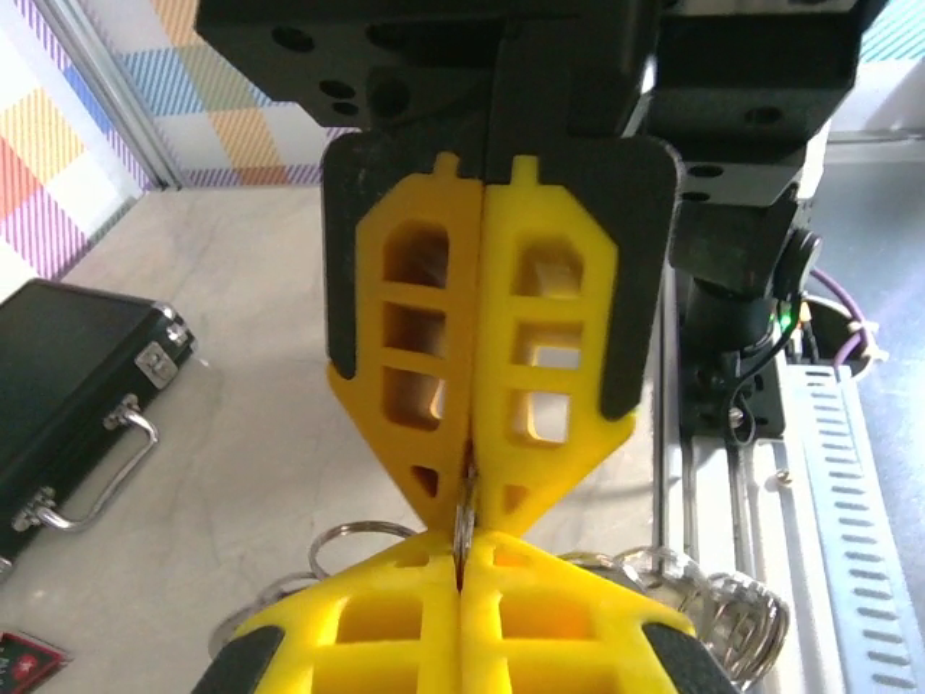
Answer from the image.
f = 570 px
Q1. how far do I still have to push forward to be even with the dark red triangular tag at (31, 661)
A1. 179mm

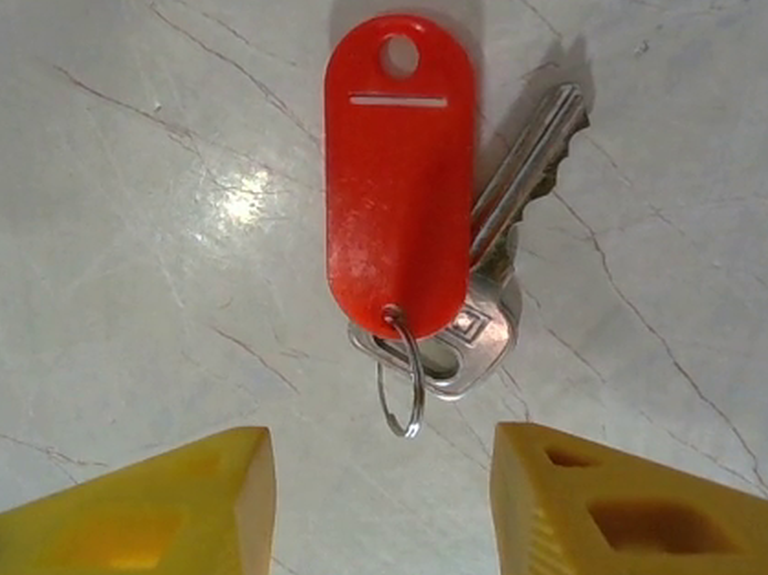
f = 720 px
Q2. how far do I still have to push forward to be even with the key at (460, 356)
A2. 23mm

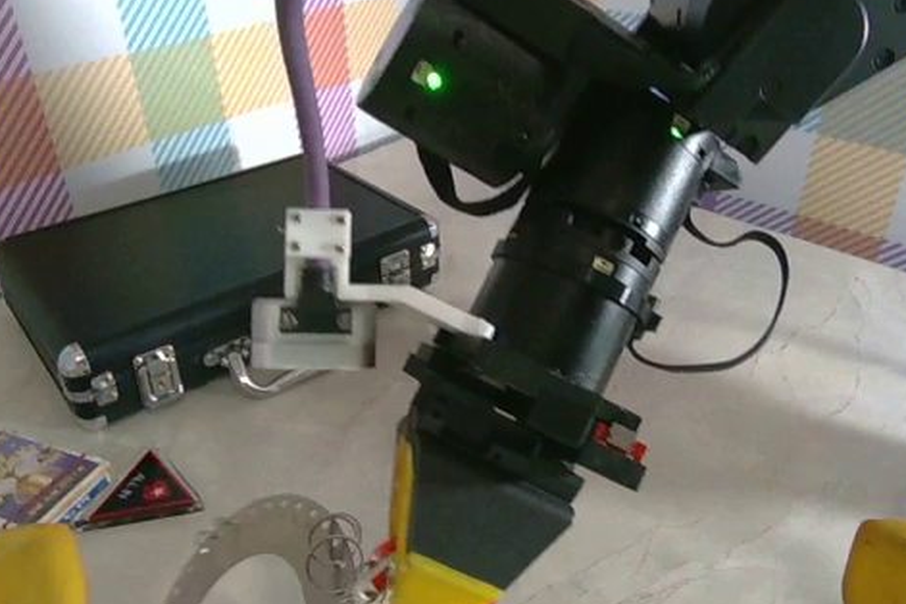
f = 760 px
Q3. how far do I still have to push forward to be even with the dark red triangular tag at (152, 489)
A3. 277mm

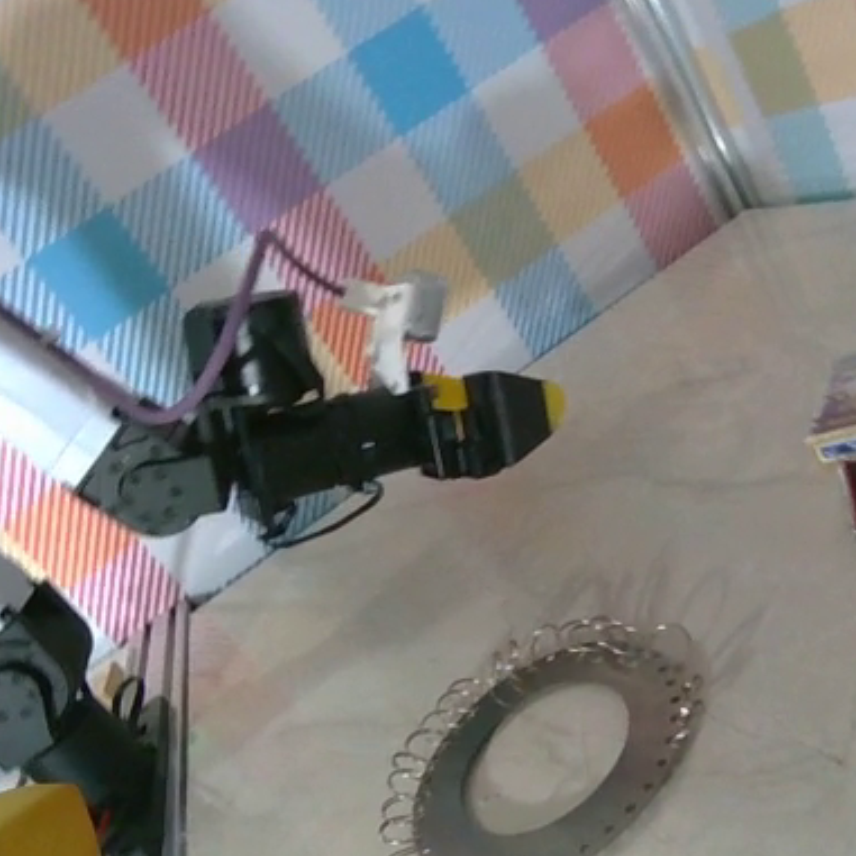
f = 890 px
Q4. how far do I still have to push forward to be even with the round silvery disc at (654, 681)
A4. 251mm

